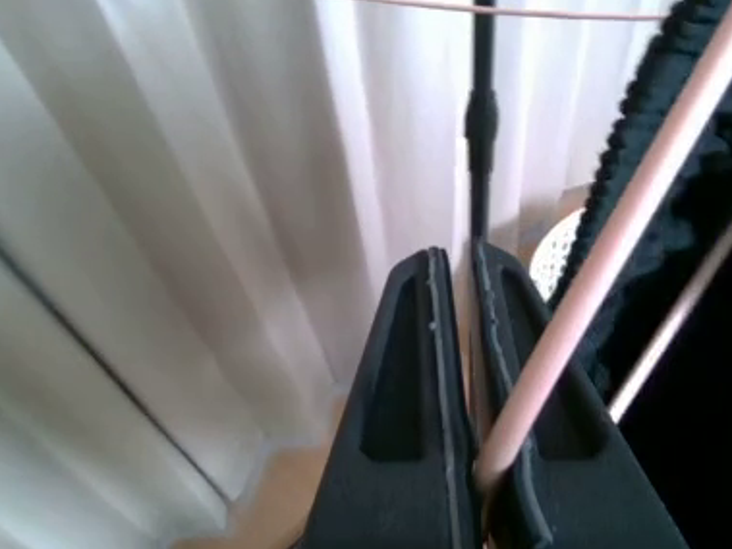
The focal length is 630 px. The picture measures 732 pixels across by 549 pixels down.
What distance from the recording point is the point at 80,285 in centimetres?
71.1

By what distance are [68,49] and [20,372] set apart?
0.37 metres

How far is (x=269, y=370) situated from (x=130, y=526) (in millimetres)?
361

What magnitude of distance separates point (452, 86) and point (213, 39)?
0.40m

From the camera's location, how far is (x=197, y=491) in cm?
106.7

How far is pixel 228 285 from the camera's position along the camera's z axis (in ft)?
2.90

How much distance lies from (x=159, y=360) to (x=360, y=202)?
36.3 cm

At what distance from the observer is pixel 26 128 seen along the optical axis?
0.61 metres

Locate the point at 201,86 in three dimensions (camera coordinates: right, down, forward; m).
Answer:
(-0.181, -0.209, 0.723)

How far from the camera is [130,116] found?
65.5 cm

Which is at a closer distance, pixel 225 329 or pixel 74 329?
pixel 74 329

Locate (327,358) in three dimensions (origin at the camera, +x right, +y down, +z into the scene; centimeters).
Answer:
(-7.7, 17.0, 128.1)

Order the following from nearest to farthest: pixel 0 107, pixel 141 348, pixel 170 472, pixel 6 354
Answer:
pixel 0 107
pixel 6 354
pixel 141 348
pixel 170 472

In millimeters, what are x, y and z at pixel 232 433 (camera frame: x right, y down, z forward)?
(-236, 284, 1129)

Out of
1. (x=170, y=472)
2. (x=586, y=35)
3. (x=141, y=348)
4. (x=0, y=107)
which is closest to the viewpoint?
(x=0, y=107)

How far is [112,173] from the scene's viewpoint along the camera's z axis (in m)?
0.70

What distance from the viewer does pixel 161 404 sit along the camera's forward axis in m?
0.90

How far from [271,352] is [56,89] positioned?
20.89 inches

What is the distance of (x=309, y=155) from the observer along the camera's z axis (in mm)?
863

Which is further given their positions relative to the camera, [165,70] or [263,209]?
[263,209]

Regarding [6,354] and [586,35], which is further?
[586,35]

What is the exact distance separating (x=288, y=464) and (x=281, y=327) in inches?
15.74

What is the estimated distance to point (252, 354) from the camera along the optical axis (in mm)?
1029
